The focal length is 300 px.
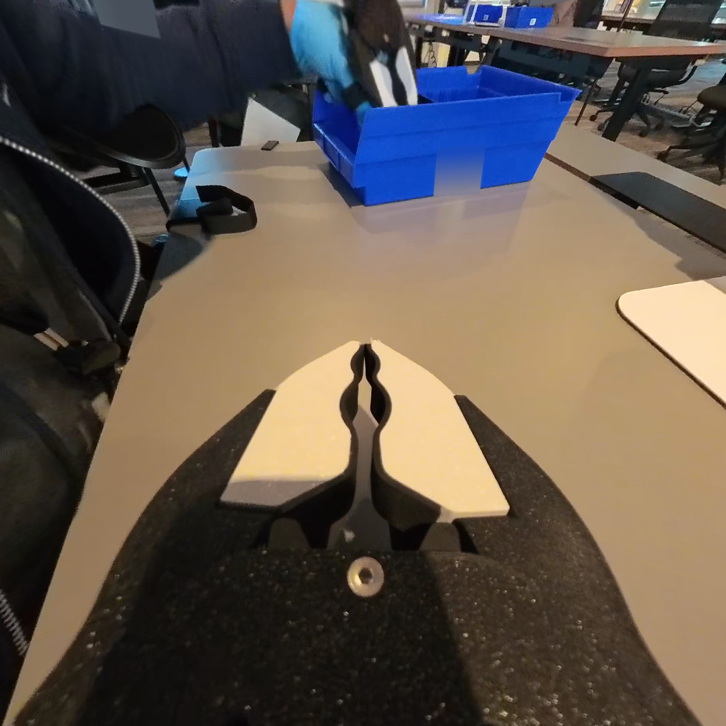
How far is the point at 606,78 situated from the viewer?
439.9 centimetres

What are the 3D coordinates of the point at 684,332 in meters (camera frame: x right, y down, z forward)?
(0.261, -0.024, 0.248)

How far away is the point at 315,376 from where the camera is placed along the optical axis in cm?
10.3

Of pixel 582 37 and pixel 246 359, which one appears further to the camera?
pixel 582 37

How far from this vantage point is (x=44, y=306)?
0.616 ft

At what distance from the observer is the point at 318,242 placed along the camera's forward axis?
341 mm

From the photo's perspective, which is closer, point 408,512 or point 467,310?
point 408,512

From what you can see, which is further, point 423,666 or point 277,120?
point 277,120

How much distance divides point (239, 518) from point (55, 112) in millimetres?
393

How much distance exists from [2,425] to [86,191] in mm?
149

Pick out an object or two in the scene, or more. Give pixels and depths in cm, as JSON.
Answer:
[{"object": "white mat", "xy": [683, 334], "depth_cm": 24.7}, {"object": "black strap", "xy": [224, 212], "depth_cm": 36.7}, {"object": "grey table", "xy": [393, 283], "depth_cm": 29.5}, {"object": "blue bin", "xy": [444, 133], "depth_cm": 35.1}]

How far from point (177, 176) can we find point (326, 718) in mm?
3074

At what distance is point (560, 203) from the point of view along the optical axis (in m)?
0.404

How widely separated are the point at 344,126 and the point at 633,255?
0.441 meters

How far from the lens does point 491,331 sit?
0.833 feet

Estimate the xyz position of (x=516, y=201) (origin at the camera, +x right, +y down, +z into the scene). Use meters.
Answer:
(0.206, -0.217, 0.409)

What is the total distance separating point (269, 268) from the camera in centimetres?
30.9

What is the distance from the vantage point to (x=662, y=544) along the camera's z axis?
156mm
